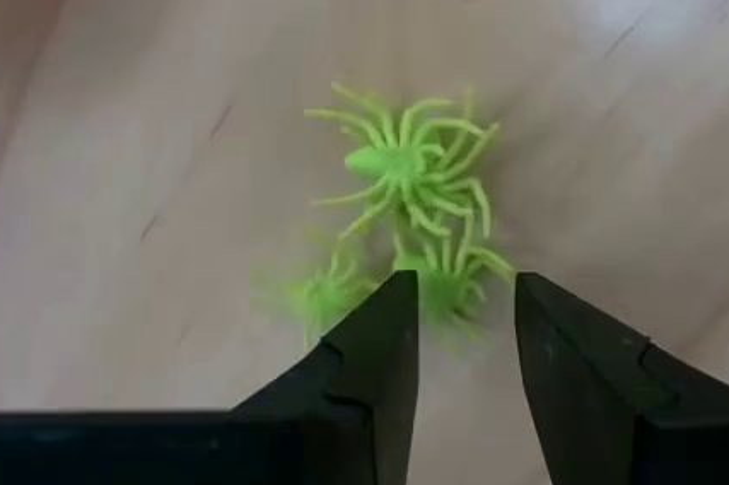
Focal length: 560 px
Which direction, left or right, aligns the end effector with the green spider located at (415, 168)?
Left.
